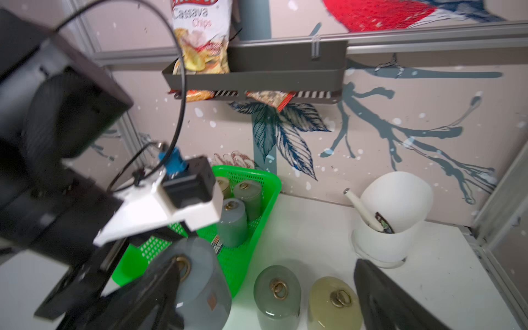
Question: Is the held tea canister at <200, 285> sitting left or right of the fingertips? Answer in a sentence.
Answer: The held tea canister at <200, 285> lies to the gripper's left.

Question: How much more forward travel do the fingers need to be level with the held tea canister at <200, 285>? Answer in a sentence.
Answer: Only counting the approach direction, the held tea canister at <200, 285> is forward of the fingertip plane by 1.9 inches.

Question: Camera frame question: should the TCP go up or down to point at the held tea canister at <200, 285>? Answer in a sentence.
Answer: To face the held tea canister at <200, 285> head-on, the arm should shift in its camera frame down.

